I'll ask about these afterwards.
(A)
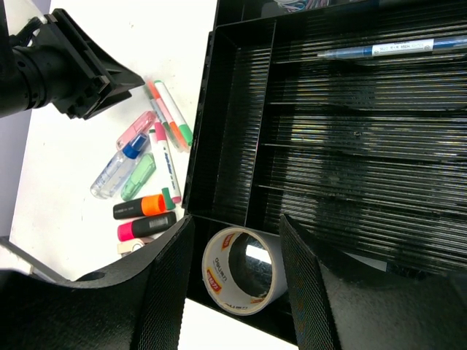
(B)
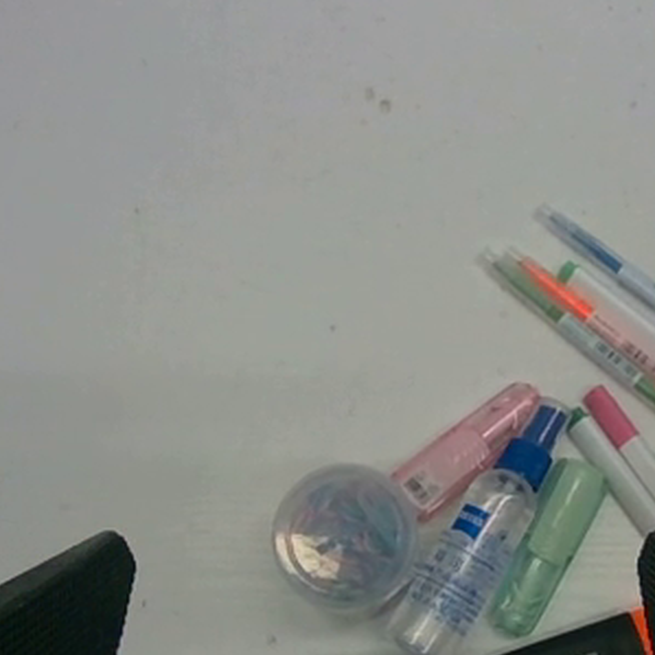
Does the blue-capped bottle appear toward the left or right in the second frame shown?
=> Right.
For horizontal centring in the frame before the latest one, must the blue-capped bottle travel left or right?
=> Right.
